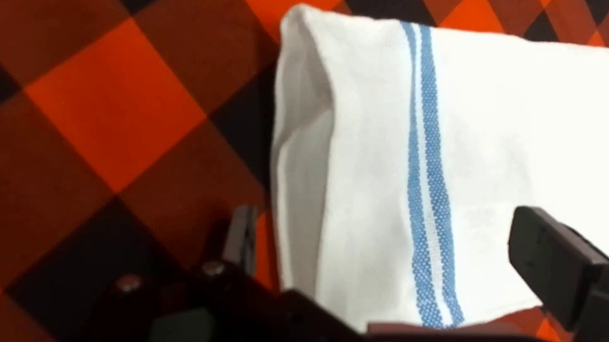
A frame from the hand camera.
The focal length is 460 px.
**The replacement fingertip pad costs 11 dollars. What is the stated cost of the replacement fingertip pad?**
11 dollars

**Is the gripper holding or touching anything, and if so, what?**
Nothing is visibly gripped; the fingers are open around the cloth.

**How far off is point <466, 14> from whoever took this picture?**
9 in

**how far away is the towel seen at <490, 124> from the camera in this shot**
9 in

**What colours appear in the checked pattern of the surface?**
The checked surface is orange-red, dark brown and black.

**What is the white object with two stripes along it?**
It is a folded cloth towel.

